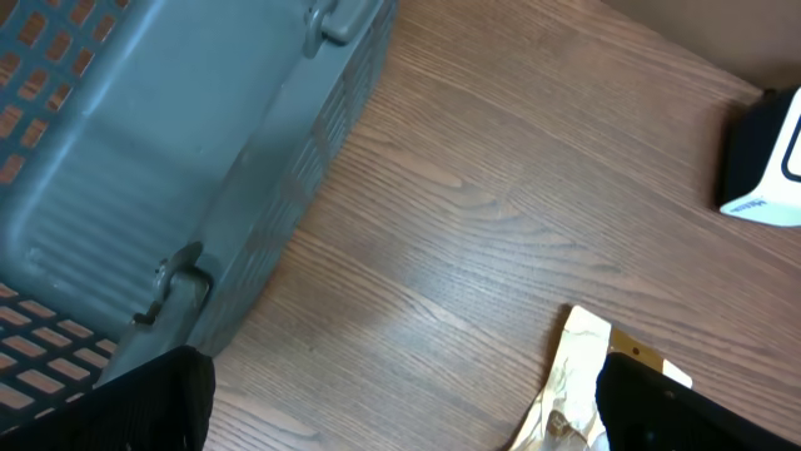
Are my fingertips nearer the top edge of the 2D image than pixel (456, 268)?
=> no
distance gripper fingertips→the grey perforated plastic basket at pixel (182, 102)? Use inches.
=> roughly 16.0 in
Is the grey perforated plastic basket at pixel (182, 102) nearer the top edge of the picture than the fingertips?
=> yes
